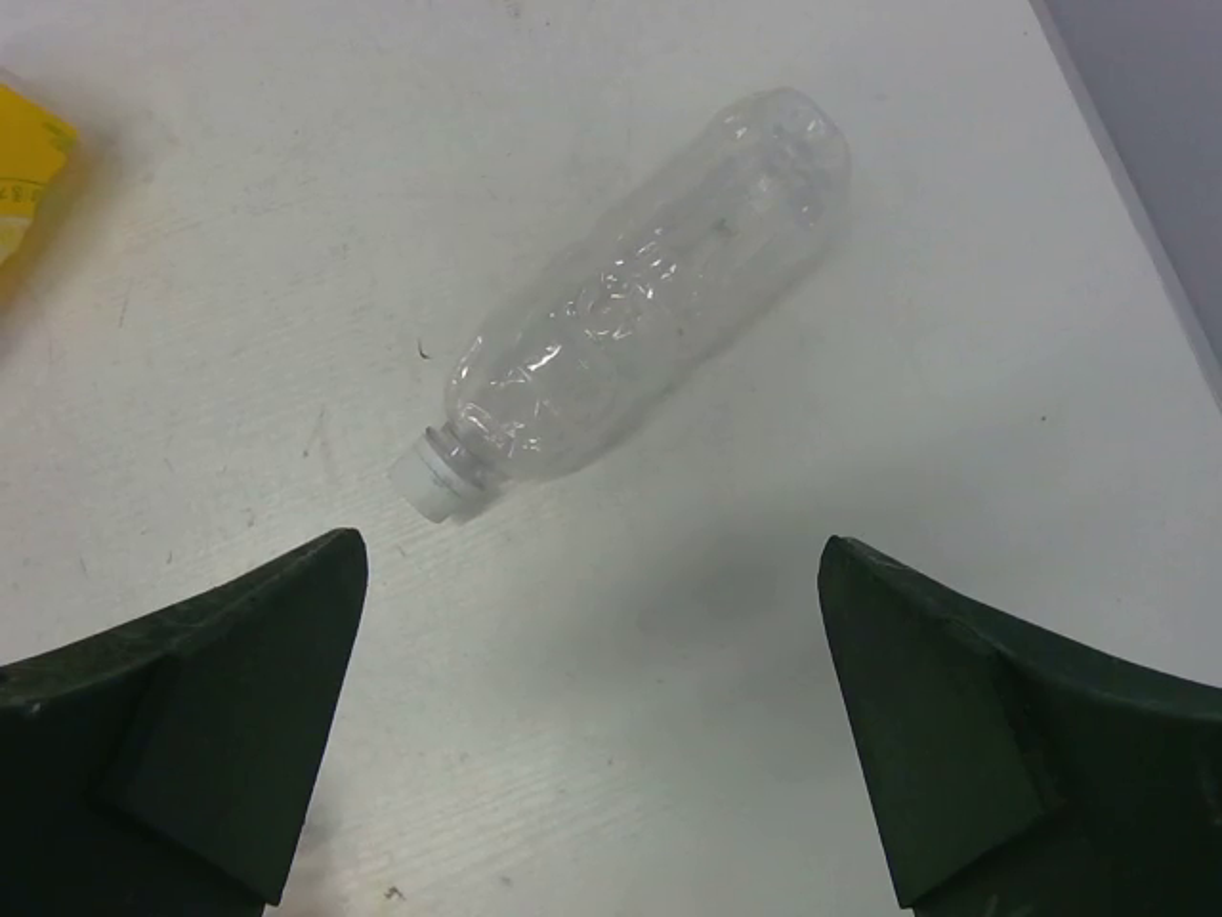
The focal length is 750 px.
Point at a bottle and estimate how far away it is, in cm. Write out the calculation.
Location: (566, 367)
Endpoints: (415, 504), (837, 128)
Size in the image = sqrt((837 - 415)**2 + (504 - 128)**2) = 565 px
Actual size ~ 21.6 cm
Distance = focal length * actual size / size in the image = 750 * 21.6 / 565 = 28.7 cm
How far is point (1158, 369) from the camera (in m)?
0.333
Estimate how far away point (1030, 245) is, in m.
0.337
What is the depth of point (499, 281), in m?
0.326
